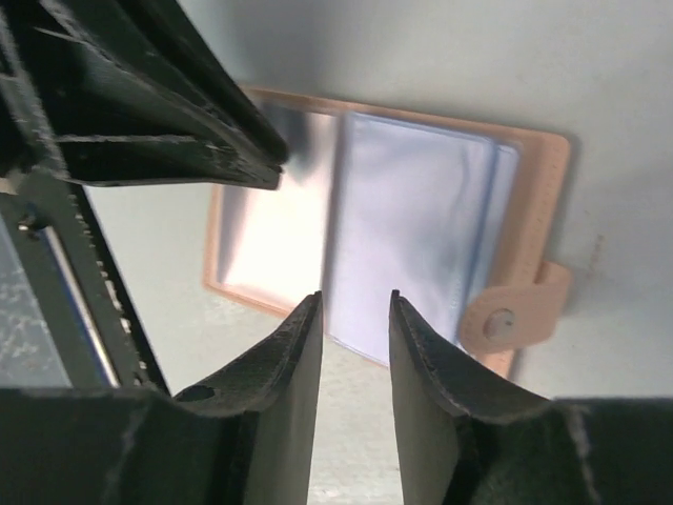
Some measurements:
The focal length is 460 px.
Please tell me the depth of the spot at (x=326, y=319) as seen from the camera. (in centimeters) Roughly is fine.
Estimated at 21cm.
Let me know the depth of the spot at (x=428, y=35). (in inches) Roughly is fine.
Approximately 6in.
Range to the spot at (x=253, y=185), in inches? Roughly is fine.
Looks like 8in.
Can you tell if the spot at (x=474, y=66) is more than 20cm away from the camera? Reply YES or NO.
NO
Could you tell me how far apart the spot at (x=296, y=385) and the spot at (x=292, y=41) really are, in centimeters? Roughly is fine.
Around 16cm.
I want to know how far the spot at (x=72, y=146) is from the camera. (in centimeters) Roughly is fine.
That's 17cm.
